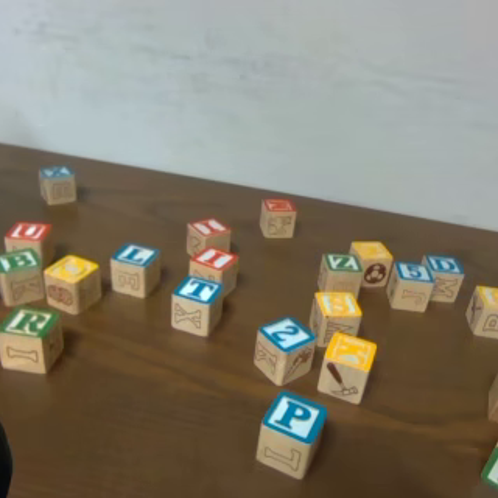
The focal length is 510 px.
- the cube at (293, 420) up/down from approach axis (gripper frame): 11.4 cm down
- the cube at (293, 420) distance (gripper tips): 18.7 cm
